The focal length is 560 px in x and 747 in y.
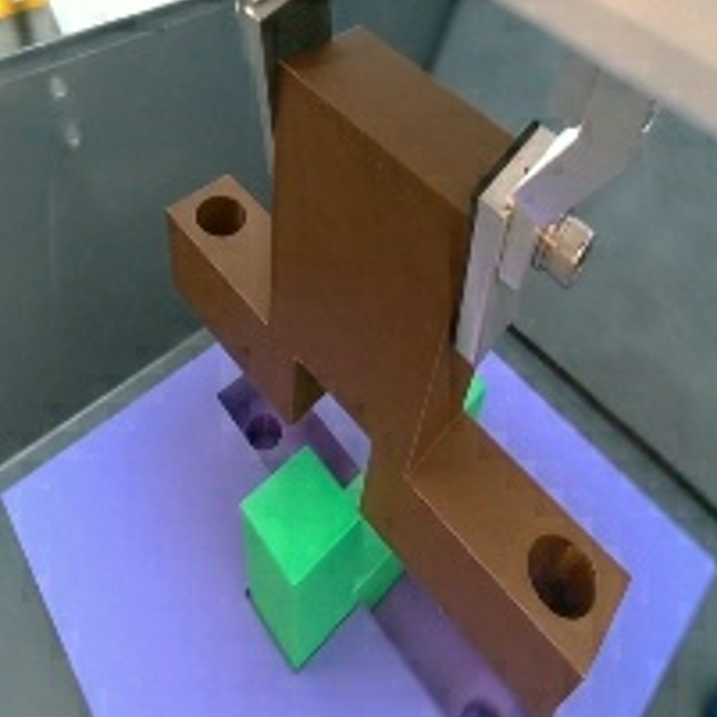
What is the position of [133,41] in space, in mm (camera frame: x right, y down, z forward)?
(-123, -130, 299)

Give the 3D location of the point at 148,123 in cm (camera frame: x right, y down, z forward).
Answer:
(-12.2, -10.2, 31.8)

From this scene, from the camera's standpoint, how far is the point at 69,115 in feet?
0.949

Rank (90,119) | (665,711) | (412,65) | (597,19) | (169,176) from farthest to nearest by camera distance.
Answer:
(169,176)
(90,119)
(665,711)
(412,65)
(597,19)

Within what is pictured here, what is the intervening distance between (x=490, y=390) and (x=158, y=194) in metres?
0.214

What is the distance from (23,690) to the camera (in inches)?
9.92

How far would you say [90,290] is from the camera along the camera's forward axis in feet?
1.059

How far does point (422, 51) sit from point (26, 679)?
1.320 feet

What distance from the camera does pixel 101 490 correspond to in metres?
0.248

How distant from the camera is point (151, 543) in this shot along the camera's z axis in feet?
0.775

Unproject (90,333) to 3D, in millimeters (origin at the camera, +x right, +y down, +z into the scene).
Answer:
(-160, -11, 329)

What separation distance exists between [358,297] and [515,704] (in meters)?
0.163

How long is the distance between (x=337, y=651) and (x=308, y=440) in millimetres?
97

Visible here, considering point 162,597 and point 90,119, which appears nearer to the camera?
point 162,597

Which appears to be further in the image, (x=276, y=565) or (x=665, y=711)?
(x=665, y=711)

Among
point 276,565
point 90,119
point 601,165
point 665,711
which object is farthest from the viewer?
point 90,119

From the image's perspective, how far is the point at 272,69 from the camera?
136 mm

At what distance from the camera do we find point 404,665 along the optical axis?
22.0 cm

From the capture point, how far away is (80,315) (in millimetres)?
322

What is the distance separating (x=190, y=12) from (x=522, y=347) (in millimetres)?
268

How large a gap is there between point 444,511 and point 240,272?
0.309ft

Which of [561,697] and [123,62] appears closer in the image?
[561,697]

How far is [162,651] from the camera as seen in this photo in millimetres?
214
